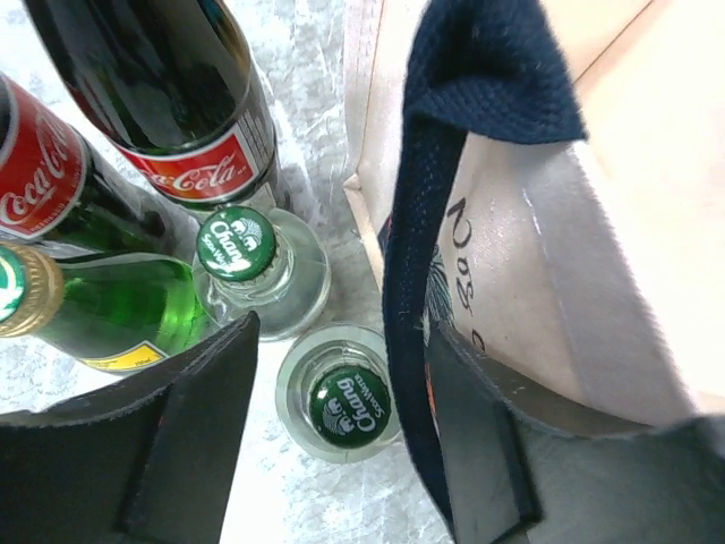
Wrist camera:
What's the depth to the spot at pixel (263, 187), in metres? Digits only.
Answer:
0.214
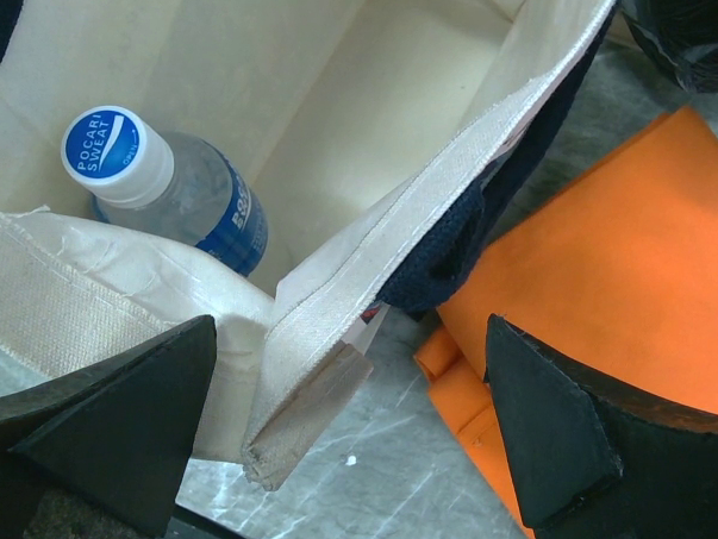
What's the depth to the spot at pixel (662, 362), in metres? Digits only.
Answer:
0.302
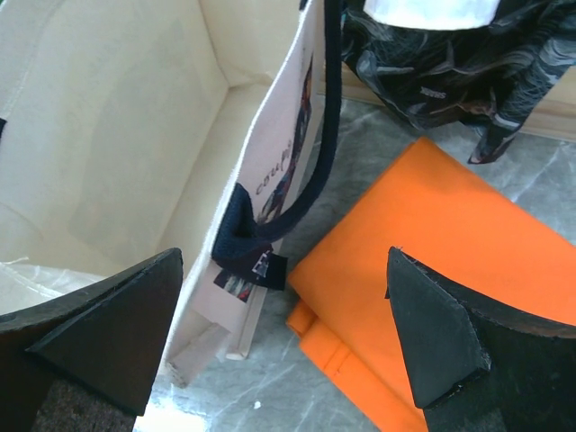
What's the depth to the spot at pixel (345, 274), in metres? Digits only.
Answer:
0.366
